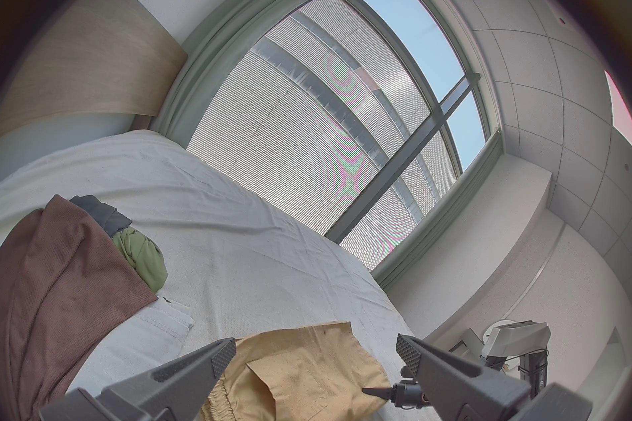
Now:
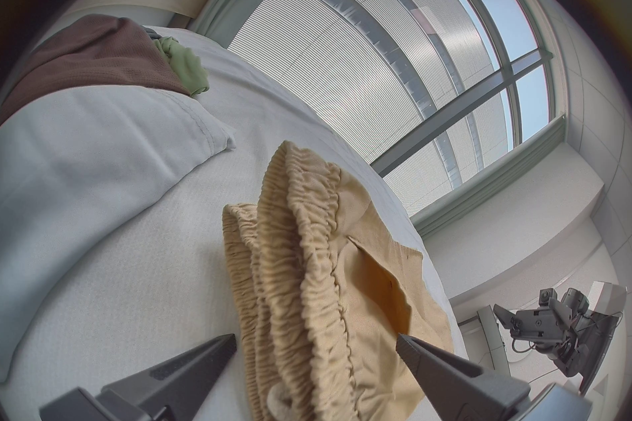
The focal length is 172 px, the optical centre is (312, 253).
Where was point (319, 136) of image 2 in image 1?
[264, 250]
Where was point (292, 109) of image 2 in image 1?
[239, 230]
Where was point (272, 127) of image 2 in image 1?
[219, 276]
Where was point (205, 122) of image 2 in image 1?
[174, 326]
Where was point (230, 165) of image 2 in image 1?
[195, 343]
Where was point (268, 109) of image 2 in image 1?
[216, 252]
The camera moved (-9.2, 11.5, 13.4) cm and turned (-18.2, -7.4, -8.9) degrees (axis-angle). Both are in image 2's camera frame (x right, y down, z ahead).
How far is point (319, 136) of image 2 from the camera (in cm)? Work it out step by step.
In image 1: (264, 250)
Lens distortion: too large to triangulate
Depth by eye ≈ 42.6 cm
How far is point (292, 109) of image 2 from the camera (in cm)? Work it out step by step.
In image 1: (239, 230)
Lens distortion: too large to triangulate
Depth by eye ≈ 39.1 cm
